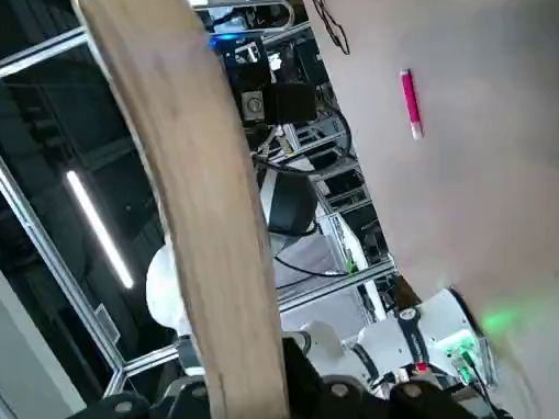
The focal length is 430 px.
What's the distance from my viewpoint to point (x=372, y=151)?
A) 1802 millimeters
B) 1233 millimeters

B)

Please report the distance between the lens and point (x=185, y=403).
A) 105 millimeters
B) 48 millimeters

A)

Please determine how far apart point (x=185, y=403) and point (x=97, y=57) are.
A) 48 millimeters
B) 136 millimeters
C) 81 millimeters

C)

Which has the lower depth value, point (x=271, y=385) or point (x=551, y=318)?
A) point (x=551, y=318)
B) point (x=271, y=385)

B)

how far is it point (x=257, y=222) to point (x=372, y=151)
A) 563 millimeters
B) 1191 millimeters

B)

